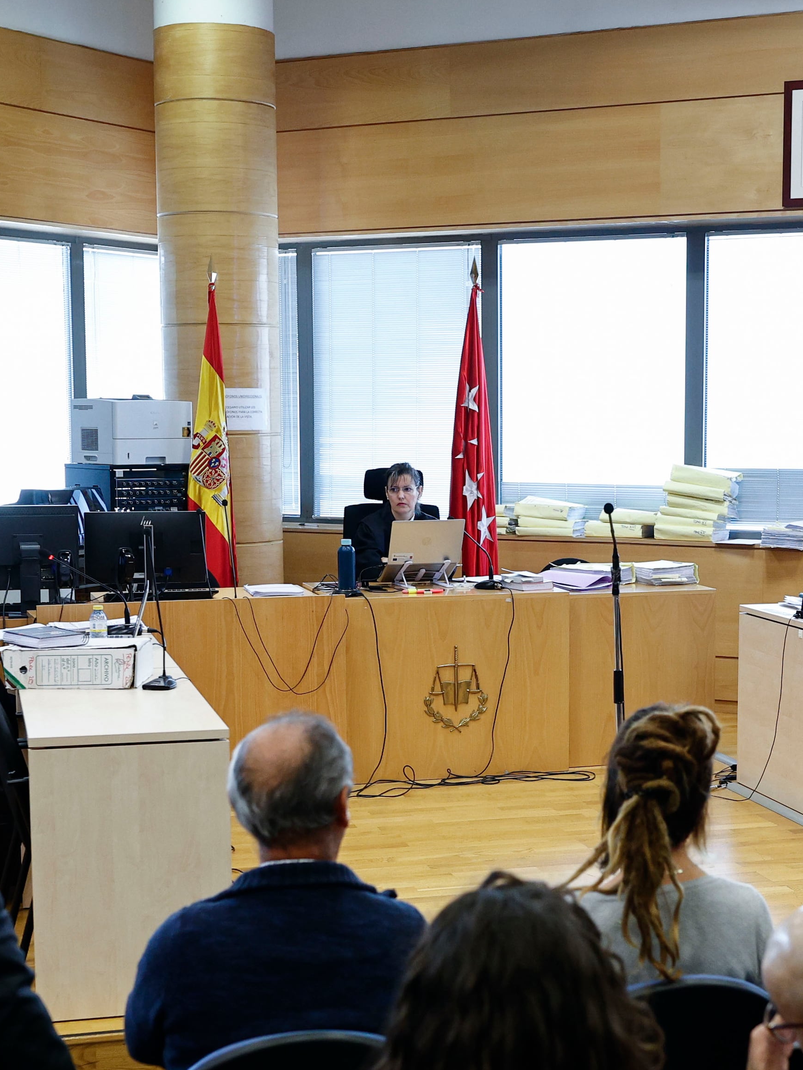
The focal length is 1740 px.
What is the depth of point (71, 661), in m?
4.86
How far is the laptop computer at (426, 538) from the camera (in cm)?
741.0
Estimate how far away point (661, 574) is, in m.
7.63
